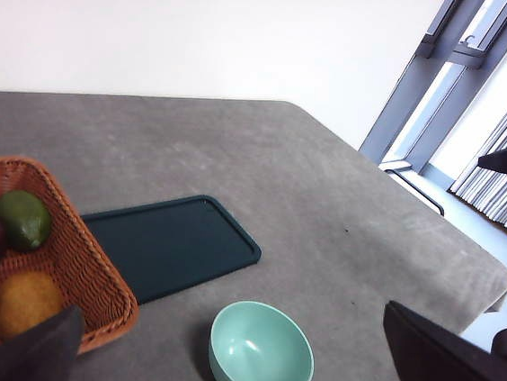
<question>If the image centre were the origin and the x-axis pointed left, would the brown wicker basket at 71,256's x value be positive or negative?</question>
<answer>Positive.</answer>
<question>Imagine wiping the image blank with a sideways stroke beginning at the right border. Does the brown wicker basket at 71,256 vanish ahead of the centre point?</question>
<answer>No.</answer>
